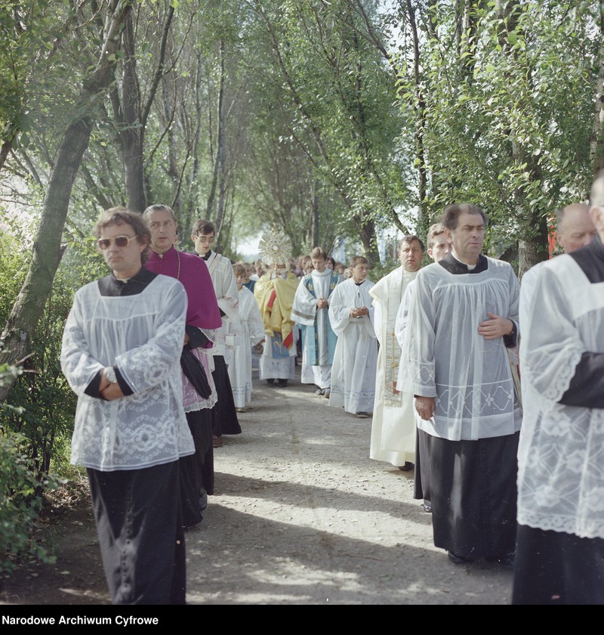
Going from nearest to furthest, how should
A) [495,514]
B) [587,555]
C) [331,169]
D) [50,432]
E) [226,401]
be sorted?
[587,555] < [495,514] < [50,432] < [226,401] < [331,169]

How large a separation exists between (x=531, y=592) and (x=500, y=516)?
152cm

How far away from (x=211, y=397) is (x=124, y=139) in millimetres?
5130

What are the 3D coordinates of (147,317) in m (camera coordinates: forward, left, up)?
(3.81, 0.75, 0.00)

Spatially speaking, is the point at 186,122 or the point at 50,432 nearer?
the point at 50,432

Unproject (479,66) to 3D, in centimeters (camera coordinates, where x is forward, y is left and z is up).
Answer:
(754, -171, 240)

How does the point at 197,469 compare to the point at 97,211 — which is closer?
the point at 197,469

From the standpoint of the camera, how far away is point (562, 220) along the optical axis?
15.0ft

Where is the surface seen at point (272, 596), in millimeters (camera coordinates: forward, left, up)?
(4328, 164, -1534)

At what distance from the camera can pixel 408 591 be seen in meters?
4.43

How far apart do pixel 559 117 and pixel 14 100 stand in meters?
4.62

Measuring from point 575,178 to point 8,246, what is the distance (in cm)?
480

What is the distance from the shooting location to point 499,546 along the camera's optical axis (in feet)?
15.7

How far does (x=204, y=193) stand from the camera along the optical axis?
1110 inches

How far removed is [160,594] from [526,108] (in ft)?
17.5

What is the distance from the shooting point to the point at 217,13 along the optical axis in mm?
16781

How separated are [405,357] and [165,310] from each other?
1.89 m

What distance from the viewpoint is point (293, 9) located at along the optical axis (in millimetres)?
13992

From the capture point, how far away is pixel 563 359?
10.0 ft

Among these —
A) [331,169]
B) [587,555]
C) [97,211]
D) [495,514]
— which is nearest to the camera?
[587,555]

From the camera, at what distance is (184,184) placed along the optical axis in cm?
2128

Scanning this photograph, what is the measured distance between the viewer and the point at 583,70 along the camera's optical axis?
666 centimetres
